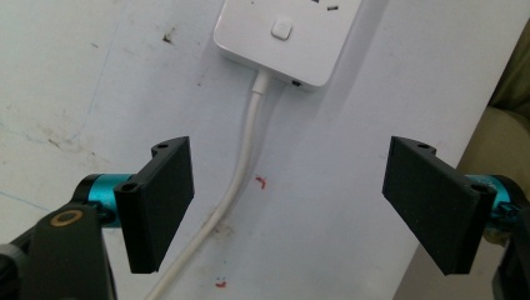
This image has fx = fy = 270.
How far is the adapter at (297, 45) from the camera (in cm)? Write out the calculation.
Physical size ≈ 8.5 cm
Edges: (218, 45), (341, 45)
Size in the image = 341 − 218 = 123 px
Distance from the camera = focal length × physical size / size in the image = 270 × 8.5 / 123 = 18.7 cm
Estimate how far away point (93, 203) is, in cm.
7.7
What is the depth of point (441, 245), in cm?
7.7
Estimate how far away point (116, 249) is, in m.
0.232
